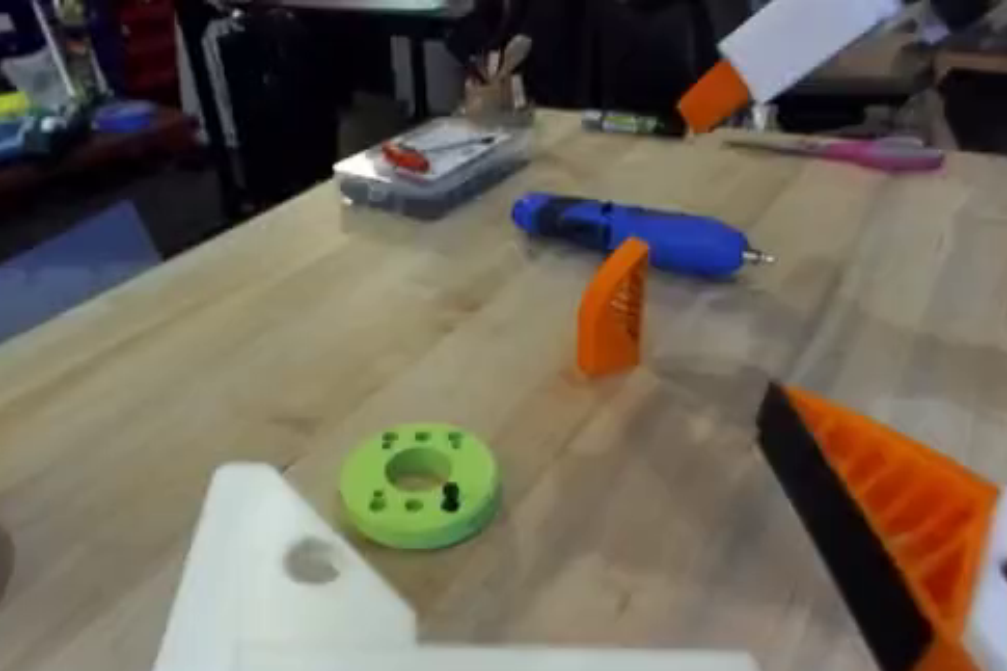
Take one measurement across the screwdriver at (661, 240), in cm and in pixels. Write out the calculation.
Actual span ~ 22.0 cm
Edges: (514, 218), (772, 257)
Apparent span = sqrt((772 - 514)**2 + (257 - 218)**2) = 261 px
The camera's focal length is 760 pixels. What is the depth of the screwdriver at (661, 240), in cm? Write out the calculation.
Depth = focal length * actual span / apparent span = 760 * 22.0 / 261 = 64.1 cm
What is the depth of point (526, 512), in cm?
41.6
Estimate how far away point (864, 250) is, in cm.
62.9
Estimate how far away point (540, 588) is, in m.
0.372
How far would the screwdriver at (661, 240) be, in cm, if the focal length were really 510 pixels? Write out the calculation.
Depth = focal length * actual span / apparent span = 510 * 22.0 / 261 = 43.0 cm
